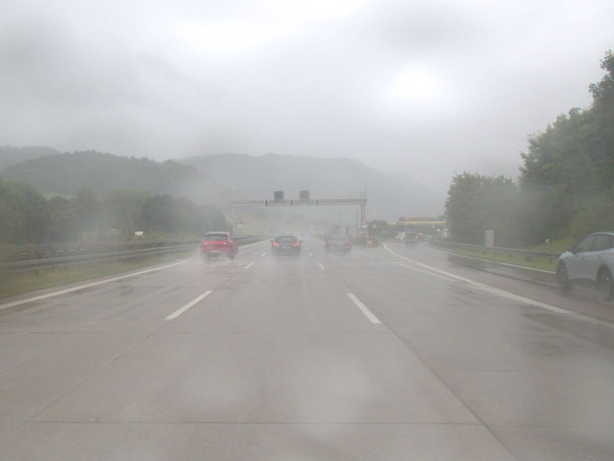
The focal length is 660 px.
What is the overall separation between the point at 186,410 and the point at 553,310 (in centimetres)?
1044

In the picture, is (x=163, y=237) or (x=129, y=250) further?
(x=163, y=237)

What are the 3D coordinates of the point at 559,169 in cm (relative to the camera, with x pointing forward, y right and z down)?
(4700, 1789, -409)

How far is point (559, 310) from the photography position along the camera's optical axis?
14146mm

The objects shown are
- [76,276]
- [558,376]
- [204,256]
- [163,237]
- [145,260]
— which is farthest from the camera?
[163,237]

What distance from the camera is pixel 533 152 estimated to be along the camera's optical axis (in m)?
52.8

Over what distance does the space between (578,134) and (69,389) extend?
46789mm

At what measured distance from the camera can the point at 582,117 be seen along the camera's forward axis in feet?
167

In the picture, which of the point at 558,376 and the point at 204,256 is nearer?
the point at 558,376

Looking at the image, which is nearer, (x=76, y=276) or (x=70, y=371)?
(x=70, y=371)

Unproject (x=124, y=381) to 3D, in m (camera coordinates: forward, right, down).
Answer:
(7.28, -1.99, 1.57)

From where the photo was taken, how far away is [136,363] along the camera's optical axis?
26.9 feet

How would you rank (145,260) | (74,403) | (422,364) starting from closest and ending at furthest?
1. (74,403)
2. (422,364)
3. (145,260)

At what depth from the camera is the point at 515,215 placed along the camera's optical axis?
53.1 metres

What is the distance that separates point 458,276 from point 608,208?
16383 mm

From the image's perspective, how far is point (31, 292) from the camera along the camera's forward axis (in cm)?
1742

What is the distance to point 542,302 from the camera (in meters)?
16.1

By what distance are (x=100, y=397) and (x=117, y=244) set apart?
2486 cm

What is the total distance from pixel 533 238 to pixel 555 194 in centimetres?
452

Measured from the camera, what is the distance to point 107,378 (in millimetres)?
7369

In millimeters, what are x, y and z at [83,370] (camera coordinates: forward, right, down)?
(7617, -2558, 1526)

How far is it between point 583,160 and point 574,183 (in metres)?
2.78

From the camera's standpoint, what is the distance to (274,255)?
3790cm
